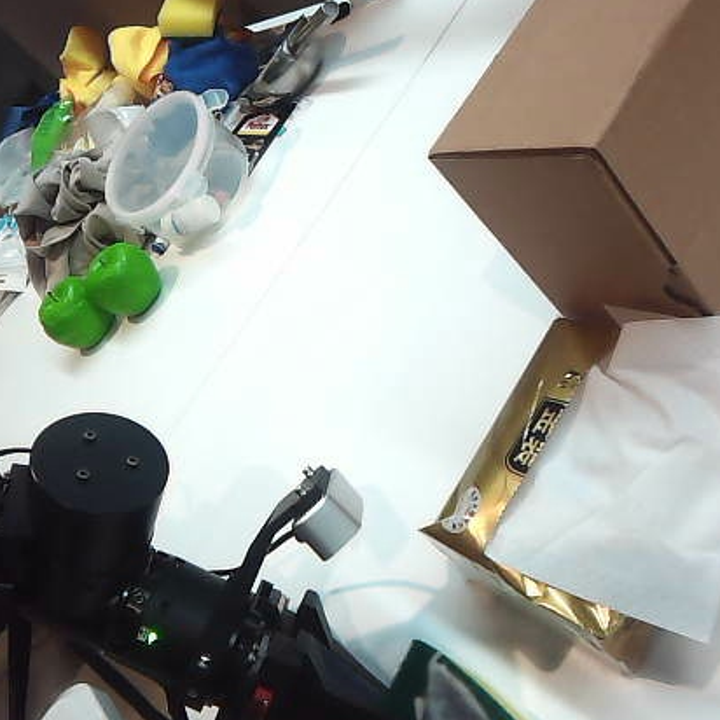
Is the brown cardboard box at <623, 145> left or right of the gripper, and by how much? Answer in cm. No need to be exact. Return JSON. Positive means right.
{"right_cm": 14}
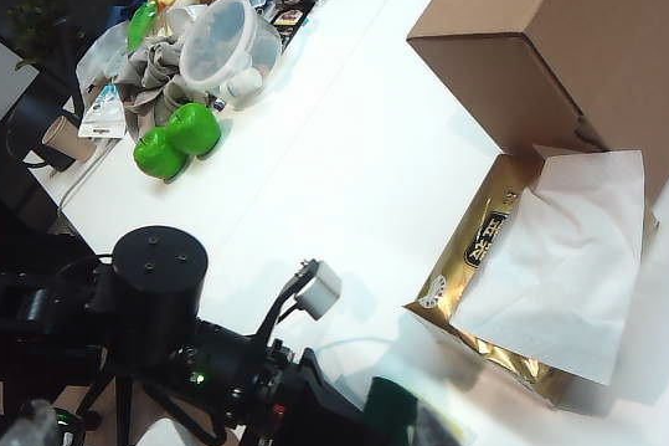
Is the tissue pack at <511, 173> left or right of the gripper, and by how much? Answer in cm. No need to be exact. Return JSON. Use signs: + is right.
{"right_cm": 15}
